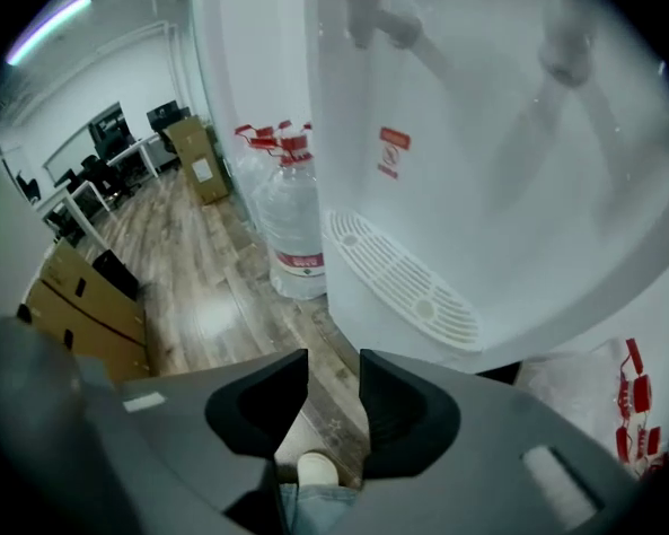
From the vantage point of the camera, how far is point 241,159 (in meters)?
0.565

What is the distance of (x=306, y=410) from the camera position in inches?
16.88

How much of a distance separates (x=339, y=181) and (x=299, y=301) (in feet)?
1.756

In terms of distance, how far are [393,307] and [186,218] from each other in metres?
1.607

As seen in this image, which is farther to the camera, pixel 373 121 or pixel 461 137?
pixel 373 121

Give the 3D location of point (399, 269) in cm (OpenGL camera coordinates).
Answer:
(7.0, -0.2, -17.4)

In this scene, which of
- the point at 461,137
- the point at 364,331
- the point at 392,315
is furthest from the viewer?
the point at 364,331

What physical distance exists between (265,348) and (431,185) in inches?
25.24

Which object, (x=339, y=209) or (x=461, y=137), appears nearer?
(x=461, y=137)

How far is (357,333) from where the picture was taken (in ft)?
1.390

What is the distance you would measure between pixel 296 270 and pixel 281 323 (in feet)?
0.750

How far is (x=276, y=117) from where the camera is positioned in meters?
0.569

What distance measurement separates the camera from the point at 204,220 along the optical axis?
1.044m

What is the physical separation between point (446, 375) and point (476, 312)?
0.126m

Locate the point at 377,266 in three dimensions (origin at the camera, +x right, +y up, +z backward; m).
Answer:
(0.046, 0.001, -0.178)

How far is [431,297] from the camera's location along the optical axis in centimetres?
15.3

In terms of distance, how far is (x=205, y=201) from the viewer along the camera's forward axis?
115.9 centimetres

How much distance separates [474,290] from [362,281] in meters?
0.111

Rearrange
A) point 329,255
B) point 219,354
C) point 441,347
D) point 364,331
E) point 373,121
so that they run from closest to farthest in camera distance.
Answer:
point 373,121
point 441,347
point 329,255
point 364,331
point 219,354

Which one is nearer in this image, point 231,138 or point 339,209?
point 339,209

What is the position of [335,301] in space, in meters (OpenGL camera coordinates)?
(0.003, -0.093, -0.456)

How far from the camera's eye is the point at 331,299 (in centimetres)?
48.3

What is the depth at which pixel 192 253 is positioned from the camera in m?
0.847
